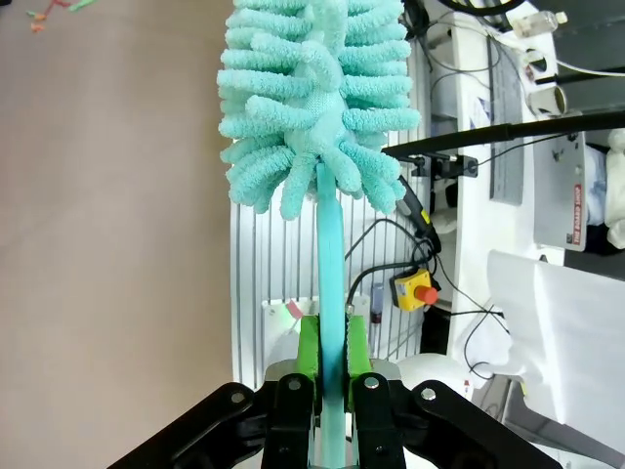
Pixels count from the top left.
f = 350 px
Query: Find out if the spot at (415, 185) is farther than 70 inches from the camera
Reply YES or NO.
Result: NO
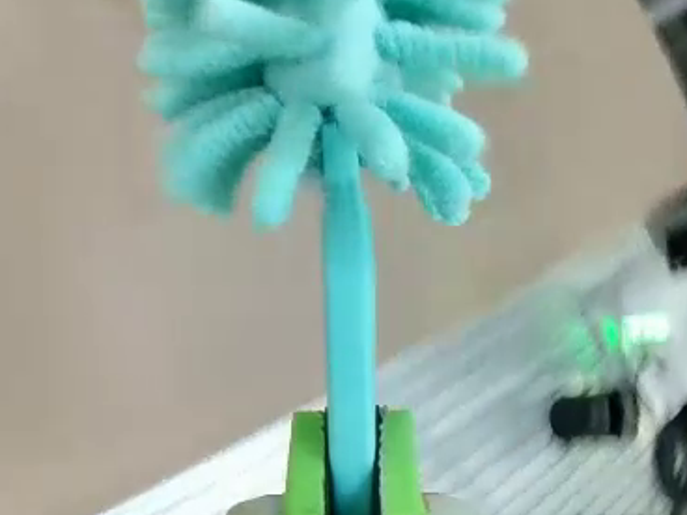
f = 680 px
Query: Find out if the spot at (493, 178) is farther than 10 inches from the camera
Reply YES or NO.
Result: YES
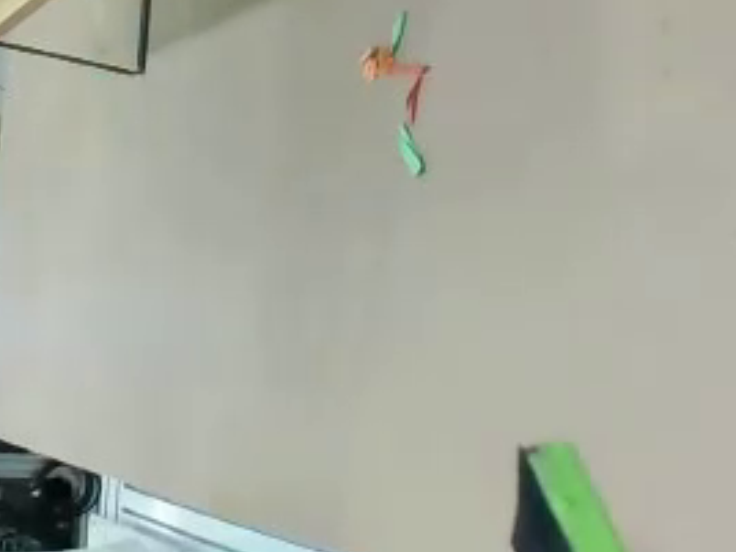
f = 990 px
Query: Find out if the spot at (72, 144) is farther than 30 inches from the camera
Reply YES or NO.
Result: YES
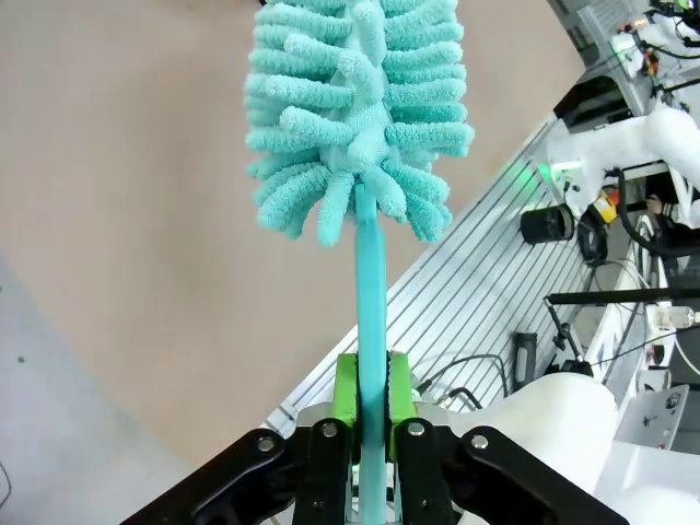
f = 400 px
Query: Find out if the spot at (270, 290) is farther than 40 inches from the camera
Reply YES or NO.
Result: NO
